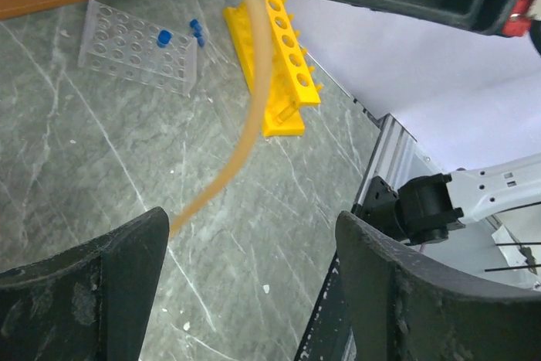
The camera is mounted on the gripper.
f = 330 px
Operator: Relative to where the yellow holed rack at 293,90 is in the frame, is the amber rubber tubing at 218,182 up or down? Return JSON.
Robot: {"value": "down"}
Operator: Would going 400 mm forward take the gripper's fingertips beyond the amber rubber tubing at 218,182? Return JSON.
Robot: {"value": true}
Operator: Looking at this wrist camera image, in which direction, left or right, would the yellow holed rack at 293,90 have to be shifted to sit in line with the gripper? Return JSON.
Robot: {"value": "left"}
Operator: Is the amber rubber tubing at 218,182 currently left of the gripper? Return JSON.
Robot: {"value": true}
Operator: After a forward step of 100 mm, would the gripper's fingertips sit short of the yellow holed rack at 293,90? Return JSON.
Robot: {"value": true}
